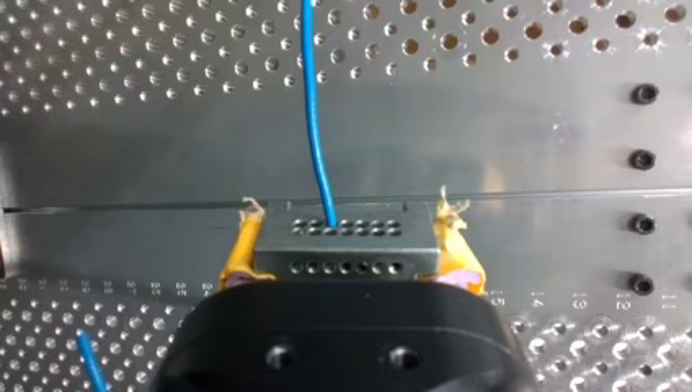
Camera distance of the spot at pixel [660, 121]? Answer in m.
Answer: 0.228 meters.
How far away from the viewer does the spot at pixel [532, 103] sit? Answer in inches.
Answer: 9.6 inches.
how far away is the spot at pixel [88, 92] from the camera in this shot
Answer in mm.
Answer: 323 millimeters.
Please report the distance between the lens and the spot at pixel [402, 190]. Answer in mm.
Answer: 270 millimeters.
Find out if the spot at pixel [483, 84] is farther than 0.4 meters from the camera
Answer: No.
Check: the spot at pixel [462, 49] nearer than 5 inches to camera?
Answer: No.
